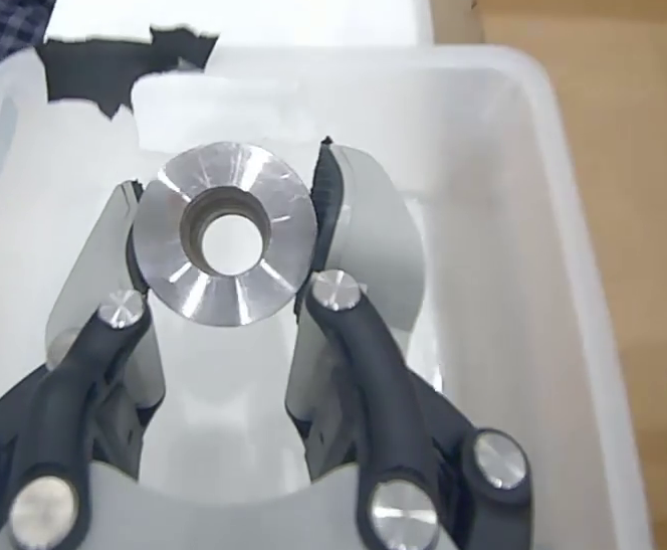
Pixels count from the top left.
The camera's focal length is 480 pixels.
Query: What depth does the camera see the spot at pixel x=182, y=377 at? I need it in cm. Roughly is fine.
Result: The spot at pixel x=182, y=377 sits about 22 cm away.
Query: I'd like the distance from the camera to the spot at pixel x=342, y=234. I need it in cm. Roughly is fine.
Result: The camera is 10 cm from the spot at pixel x=342, y=234.
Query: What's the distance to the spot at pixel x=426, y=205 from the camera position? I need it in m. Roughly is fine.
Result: The depth is 0.25 m.
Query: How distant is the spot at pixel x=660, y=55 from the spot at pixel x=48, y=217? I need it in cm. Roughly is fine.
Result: They're about 36 cm apart.
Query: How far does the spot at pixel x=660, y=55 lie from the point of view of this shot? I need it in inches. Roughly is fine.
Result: 11 in from the camera.
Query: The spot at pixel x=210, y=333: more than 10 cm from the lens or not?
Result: Yes
